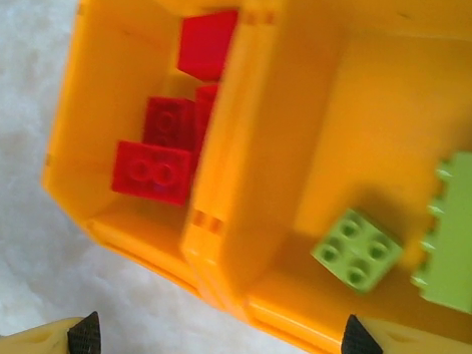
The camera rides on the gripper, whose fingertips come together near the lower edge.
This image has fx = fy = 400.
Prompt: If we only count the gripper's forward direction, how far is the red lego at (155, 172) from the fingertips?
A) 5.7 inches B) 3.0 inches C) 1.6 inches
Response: A) 5.7 inches

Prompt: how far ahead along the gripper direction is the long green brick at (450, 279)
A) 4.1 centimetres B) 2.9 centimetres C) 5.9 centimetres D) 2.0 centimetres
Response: C) 5.9 centimetres

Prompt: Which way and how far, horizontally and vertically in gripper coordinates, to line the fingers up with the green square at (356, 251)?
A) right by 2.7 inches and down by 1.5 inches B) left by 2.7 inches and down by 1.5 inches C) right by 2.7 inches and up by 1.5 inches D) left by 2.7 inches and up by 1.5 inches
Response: A) right by 2.7 inches and down by 1.5 inches

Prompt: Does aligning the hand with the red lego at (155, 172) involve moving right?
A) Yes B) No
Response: B) No

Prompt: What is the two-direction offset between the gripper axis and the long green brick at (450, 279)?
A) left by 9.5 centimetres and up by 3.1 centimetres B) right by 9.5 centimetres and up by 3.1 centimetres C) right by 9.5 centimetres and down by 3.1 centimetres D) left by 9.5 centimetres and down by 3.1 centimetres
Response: C) right by 9.5 centimetres and down by 3.1 centimetres

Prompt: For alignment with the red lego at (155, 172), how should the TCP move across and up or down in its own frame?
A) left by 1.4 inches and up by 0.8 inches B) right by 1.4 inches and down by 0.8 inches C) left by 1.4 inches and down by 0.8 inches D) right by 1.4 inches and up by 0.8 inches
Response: C) left by 1.4 inches and down by 0.8 inches

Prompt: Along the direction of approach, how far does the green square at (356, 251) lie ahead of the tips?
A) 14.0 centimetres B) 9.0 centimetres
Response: B) 9.0 centimetres

